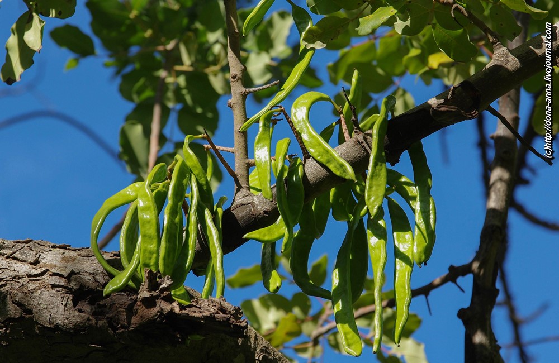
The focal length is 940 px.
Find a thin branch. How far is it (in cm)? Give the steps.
Pixel: (415, 293)
Edges: (311, 335), (470, 267)
Size in pixels = √((470 - 311)² + (335 - 267)²) = 173 px
Real size ≈ 24.7 cm
Distance = focal length · real size / size in pixels = 940 · 24.7 / 173 = 134.2 cm
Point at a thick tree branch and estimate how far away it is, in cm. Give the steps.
Pixel: (494, 234)
Edges: (474, 360), (525, 14)
Size in pixels = √((525 - 474)² + (360 - 14)²) = 350 px
Real size ≈ 47.8 cm
Distance = focal length · real size / size in pixels = 940 · 47.8 / 350 = 128.4 cm
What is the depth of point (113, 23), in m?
1.552
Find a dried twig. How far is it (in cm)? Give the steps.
Pixel: (517, 134)
Edges: (487, 106), (552, 165)
Size in pixels = √((552 - 487)² + (165 - 106)²) = 88 px
Real size ≈ 9.1 cm
Distance = focal length · real size / size in pixels = 940 · 9.1 / 88 = 97.2 cm
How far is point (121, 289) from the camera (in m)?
0.919
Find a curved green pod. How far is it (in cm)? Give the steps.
Pixel: (314, 138)
Edges: (298, 99), (344, 178)
Size in pixels = √((344 - 298)² + (178 - 99)²) = 91 px
Real size ≈ 9.6 cm
Distance = focal length · real size / size in pixels = 940 · 9.6 / 91 = 99.2 cm
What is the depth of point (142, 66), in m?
1.631
